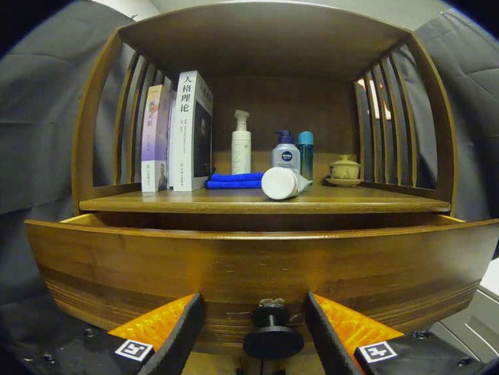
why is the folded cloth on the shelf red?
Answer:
it isn't red, the folded cloth is blue.
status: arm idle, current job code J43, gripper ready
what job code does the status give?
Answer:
job code J43
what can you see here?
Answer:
books, bottles, a white tube, a blue cloth, a lidded cup, a wooden shelf with a drawer, gripper fingers
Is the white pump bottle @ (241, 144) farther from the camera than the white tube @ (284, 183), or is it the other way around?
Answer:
The white pump bottle
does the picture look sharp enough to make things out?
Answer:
yeah, it's fairly clear, though the wide lens bends the edges.
